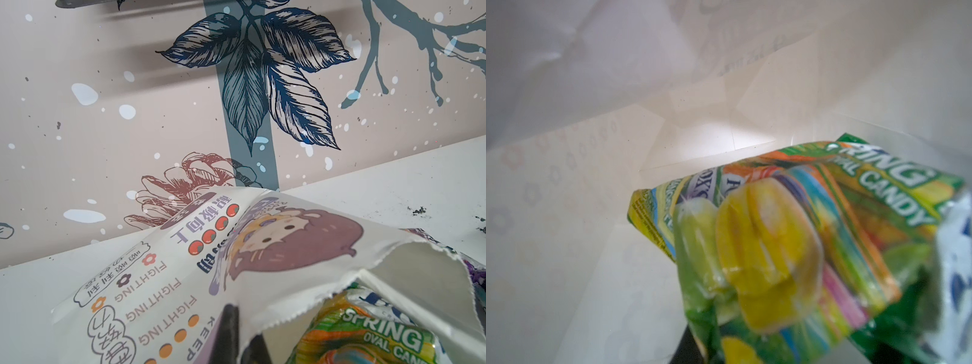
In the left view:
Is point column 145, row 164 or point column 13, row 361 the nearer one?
It's point column 13, row 361.
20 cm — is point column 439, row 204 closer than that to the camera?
no
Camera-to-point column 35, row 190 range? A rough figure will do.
I'd estimate 41 cm.
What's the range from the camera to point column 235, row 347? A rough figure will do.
Close to 7 cm.
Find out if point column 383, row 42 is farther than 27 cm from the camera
yes
